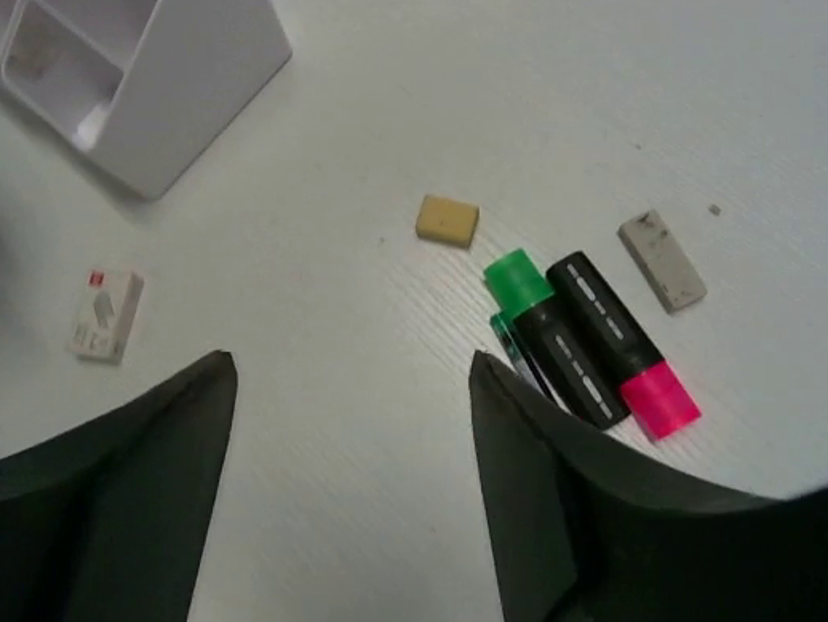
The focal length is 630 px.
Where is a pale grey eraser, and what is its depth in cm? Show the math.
Position in the image: (646, 239)
Edge pixels: (635, 218), (690, 304)
Size in pixels = √((690 - 635)² + (304 - 218)²) = 102 px
Actual size ≈ 5.4 cm
Distance from the camera = focal length × actual size / size in pixels = 630 × 5.4 / 102 = 33.4 cm
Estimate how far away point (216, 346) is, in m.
0.38
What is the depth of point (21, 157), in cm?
44.2
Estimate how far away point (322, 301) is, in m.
0.37
